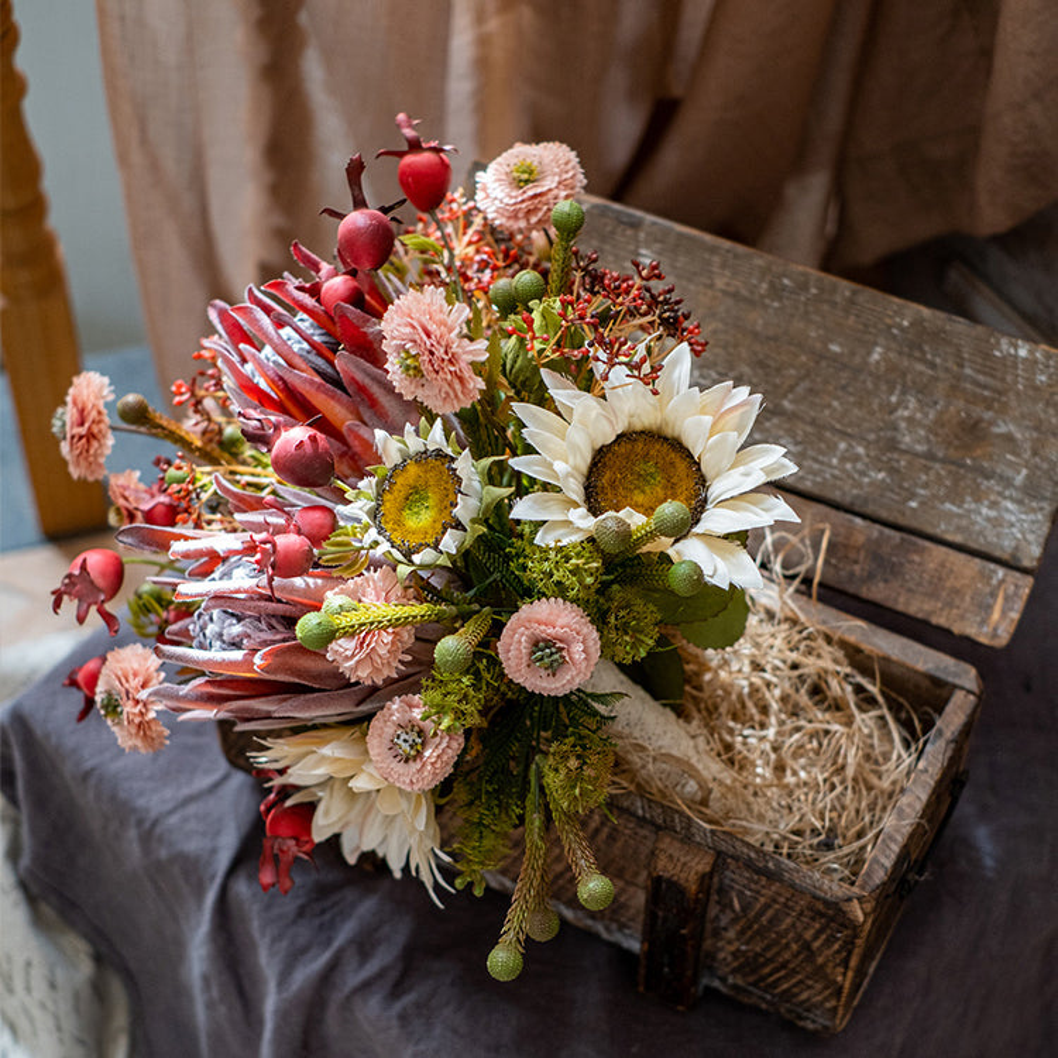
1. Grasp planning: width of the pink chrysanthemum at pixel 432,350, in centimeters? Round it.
4cm.
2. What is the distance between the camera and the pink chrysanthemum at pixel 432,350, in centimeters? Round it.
78cm.
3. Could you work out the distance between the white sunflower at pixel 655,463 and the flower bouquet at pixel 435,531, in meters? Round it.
0.11m.
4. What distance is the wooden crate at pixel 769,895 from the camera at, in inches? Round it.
35in.
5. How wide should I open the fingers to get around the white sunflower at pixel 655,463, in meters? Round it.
0.13m.
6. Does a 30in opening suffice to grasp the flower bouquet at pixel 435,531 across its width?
Yes.
